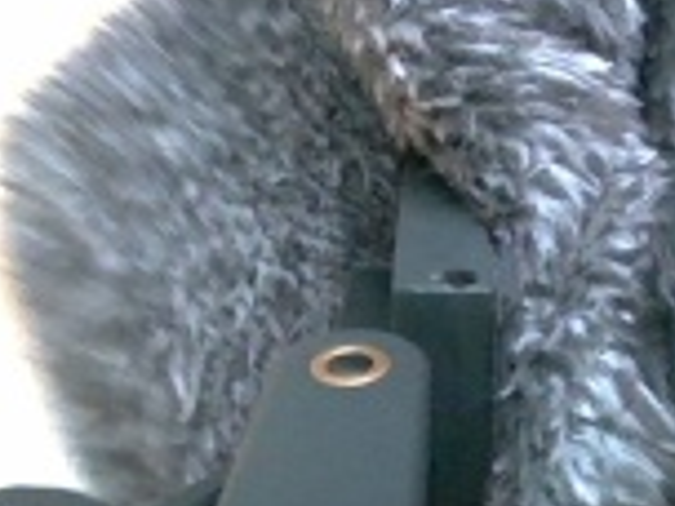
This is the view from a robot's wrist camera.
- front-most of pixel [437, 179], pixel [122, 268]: Pixel [437, 179]
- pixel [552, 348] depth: 0.084 m
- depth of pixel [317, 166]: 0.122 m
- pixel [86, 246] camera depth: 0.133 m
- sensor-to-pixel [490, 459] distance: 0.084 m
